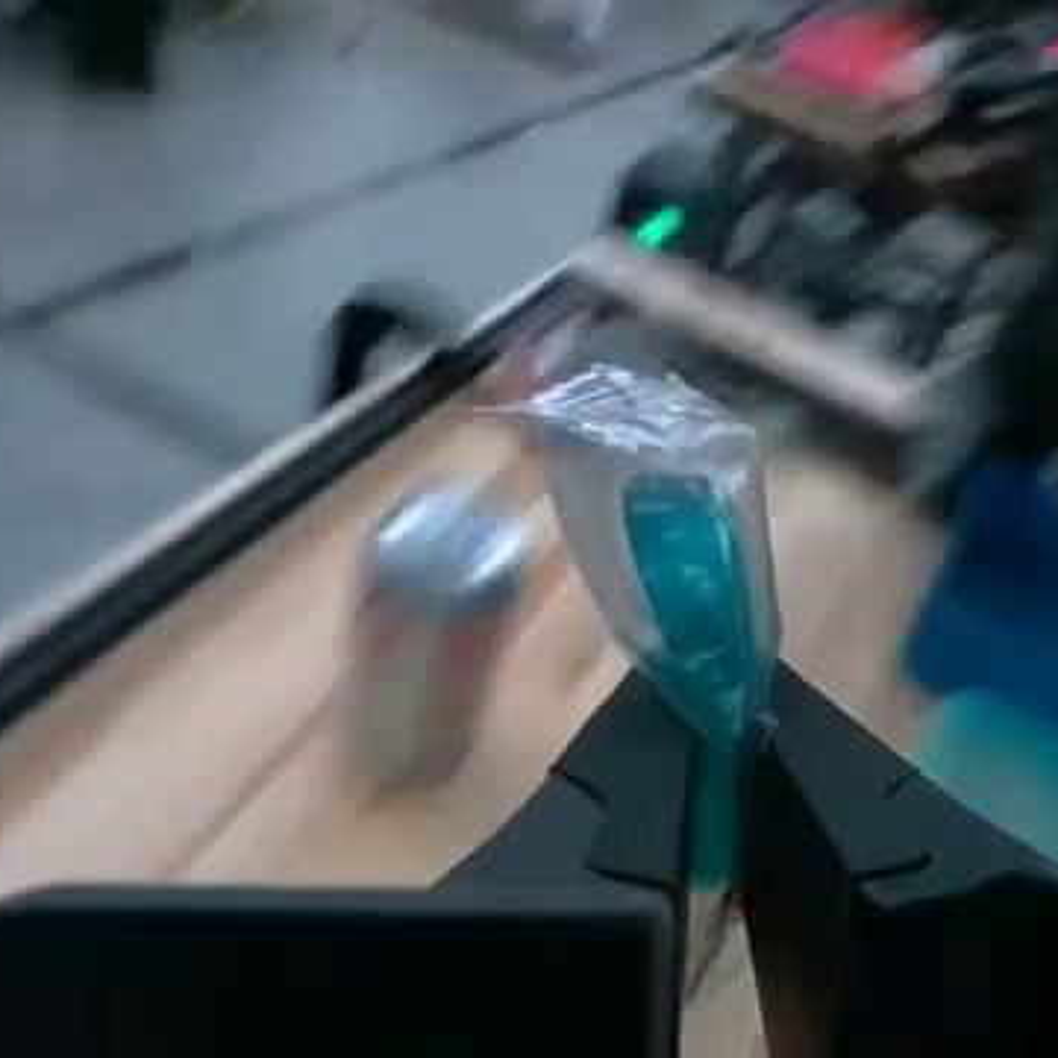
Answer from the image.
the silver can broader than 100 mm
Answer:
No.
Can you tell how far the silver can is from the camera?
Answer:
Maybe 353 mm.
